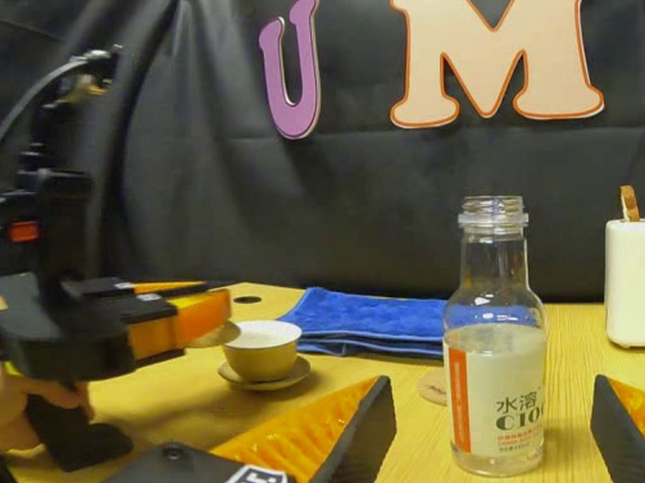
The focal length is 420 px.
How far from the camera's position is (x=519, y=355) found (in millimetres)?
189

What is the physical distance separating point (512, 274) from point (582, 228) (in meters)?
0.465

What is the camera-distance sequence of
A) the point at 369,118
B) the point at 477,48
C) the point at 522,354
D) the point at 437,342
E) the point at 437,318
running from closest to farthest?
the point at 522,354 → the point at 437,342 → the point at 437,318 → the point at 477,48 → the point at 369,118

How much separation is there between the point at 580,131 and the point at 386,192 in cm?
36.0

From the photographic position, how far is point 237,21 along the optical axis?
92.1cm

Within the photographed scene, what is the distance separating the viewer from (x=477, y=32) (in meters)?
0.586

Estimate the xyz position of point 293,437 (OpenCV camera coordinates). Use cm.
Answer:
(-1.6, 6.8, 11.7)

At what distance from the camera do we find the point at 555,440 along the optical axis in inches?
9.07

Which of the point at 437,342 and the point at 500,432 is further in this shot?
the point at 437,342

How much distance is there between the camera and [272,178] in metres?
0.871

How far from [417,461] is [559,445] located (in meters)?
0.102

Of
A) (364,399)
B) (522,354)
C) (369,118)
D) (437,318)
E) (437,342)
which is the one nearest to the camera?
(364,399)

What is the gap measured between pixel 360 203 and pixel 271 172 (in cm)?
22.9

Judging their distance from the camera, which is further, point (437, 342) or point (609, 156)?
point (609, 156)

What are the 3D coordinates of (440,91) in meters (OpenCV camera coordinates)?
(0.187, -0.291, 0.635)

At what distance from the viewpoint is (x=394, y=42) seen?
0.683m

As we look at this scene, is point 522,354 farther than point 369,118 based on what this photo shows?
No

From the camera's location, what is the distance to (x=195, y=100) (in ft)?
3.277

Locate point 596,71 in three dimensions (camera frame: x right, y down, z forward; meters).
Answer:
(0.413, -0.316, 0.486)

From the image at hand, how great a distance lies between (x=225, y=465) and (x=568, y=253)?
2.096ft

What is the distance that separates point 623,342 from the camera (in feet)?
1.170

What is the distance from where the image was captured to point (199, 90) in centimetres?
99.2

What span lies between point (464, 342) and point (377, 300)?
422 millimetres
